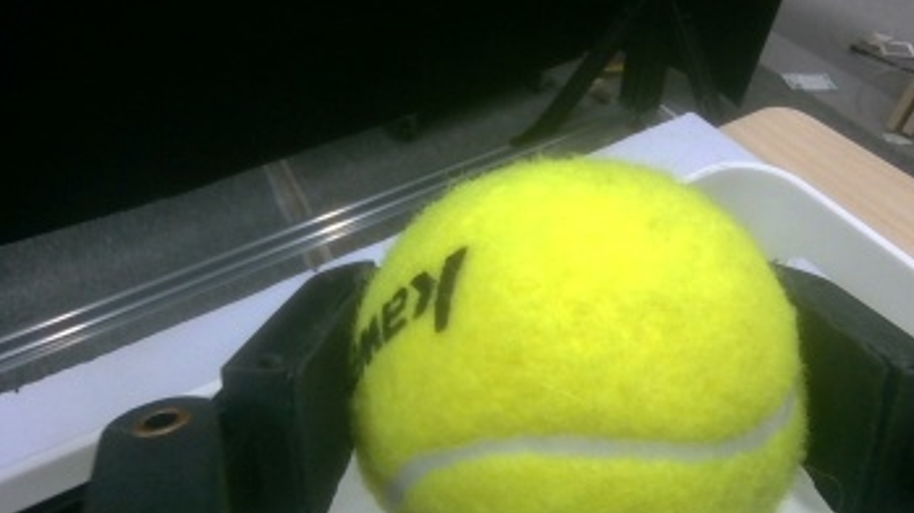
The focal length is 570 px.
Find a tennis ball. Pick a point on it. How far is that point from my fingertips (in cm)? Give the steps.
Where the fingertips would meet: pixel (557, 292), depth ≈ 11.2 cm
Tennis ball: pixel (580, 422), depth ≈ 5.1 cm
Forward = object depth - fingertip depth = 5.1 - 11.2 = -6.1 cm
Right of the fingertips ≈ -0.3 cm
Down from the fingertips ≈ 0.8 cm
Distance = √(forward² + right² + down²) = √((-6.1)² + (-0.3)² + 0.8²) = 6.2 cm
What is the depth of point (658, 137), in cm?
34.5
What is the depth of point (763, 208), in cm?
18.9
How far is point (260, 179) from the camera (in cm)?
127.6
